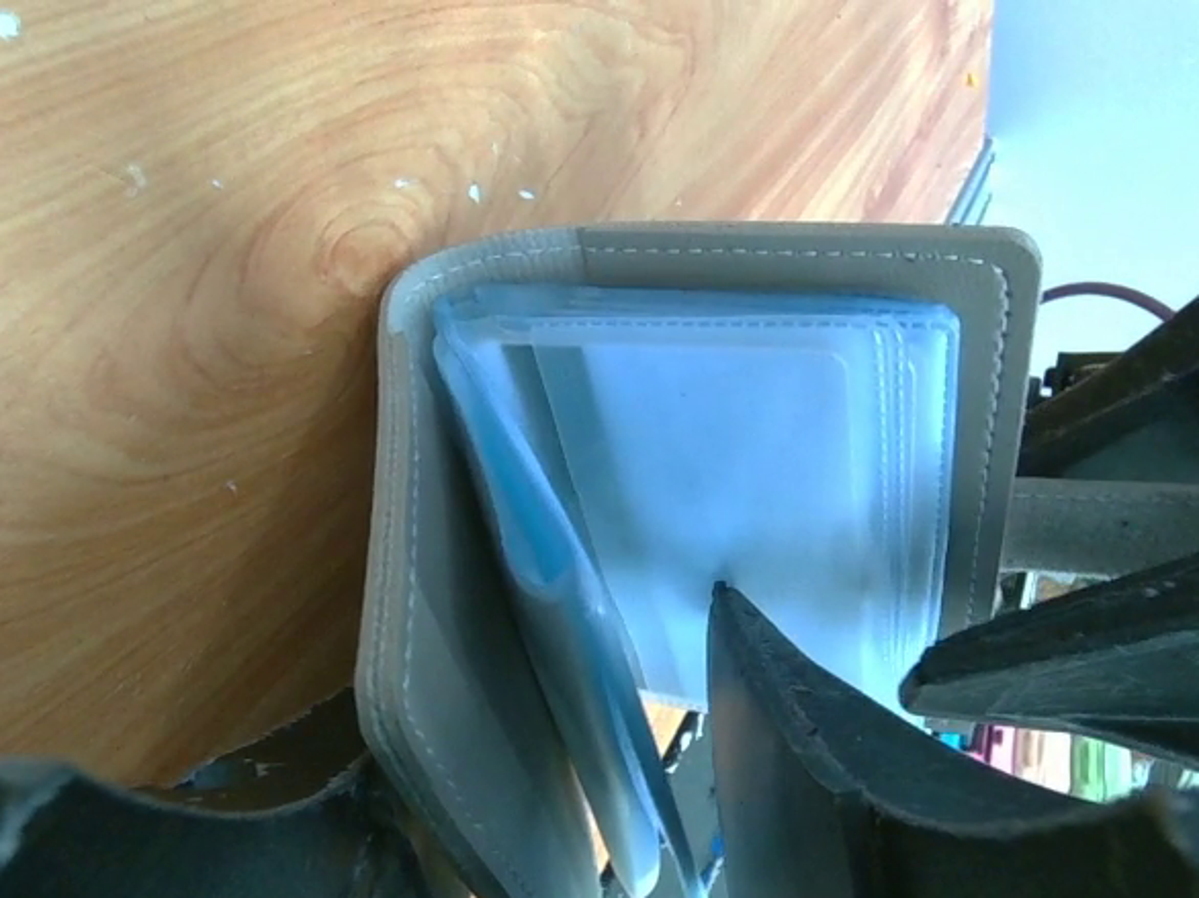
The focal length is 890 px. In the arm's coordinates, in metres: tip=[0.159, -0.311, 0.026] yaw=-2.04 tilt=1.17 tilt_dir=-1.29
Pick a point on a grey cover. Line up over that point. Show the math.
Grey cover: pixel (794, 258)
Going straight down, the gripper lands at: (605, 603)
Offset right in the image ≈ -0.001 m
Offset up in the image ≈ 0.057 m
Image right, in the arm's axes = (cos(yaw), sin(yaw)) = (cos(-2.04), sin(-2.04)) = (-0.452, -0.892)
Image up, in the arm's axes = (-sin(yaw), cos(yaw)) = (0.892, -0.452)
Move = offset right × image right + offset up × image up = -0.001 × (-0.452, -0.892) + 0.057 × (0.892, -0.452) = (0.051, -0.025) m
Goal = tip + move = (0.159, -0.311) + (0.051, -0.025) = (0.210, -0.336) m
Distance to move = √(0.051² + (-0.025)²) = 0.057 m
Already lined up (within 0.02 m)? 0.057 ≥ 0.02, so no
